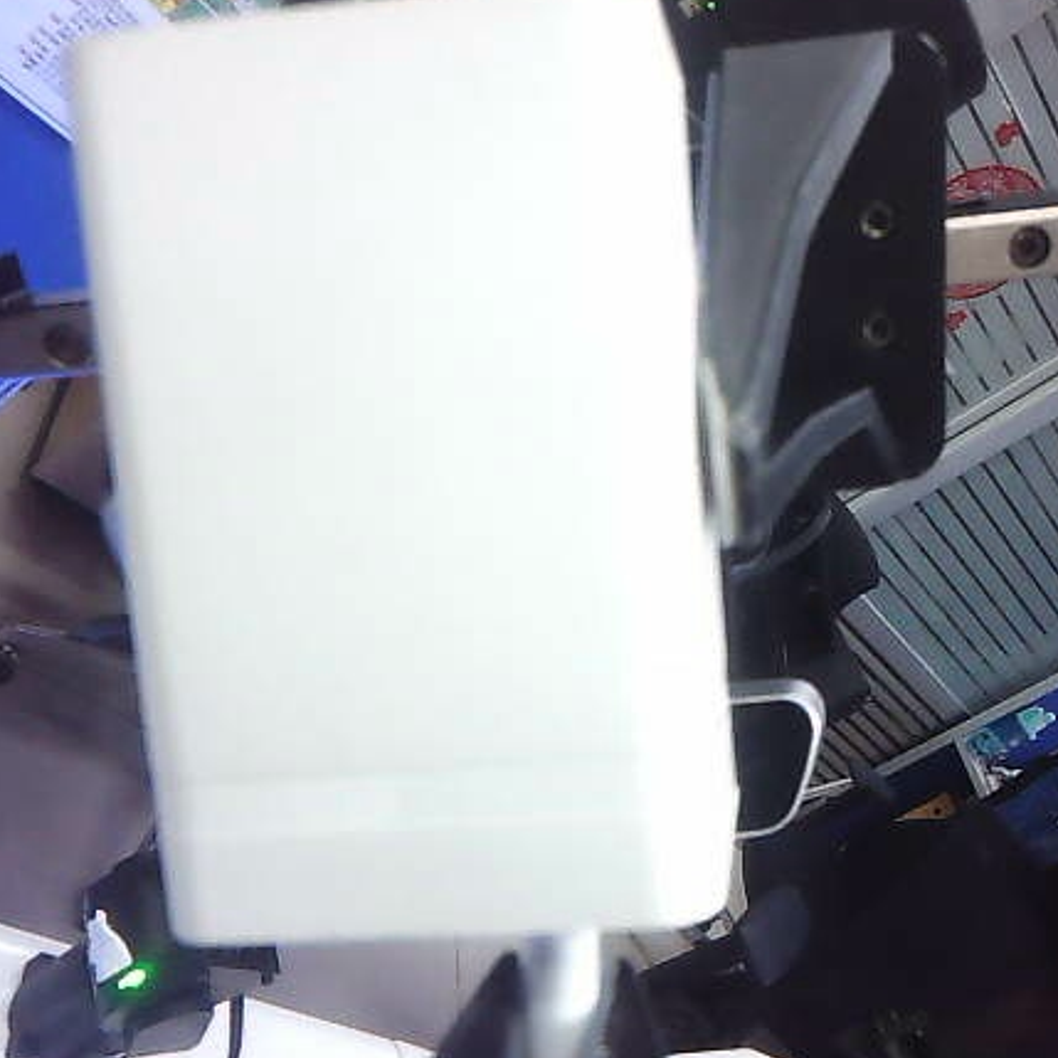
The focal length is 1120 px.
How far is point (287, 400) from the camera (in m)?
0.077
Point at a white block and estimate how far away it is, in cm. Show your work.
Position in the image: (390, 245)
Edge pixels: (368, 4), (463, 931)
Size in pixels = sqrt((463 - 368)^2 + (931 - 4)^2) = 932 px
Actual size: about 6.6 cm
Distance from the camera = focal length * actual size / size in pixels = 1120 * 6.6 / 932 = 7.9 cm
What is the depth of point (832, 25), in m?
0.221
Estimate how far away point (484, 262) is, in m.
0.075
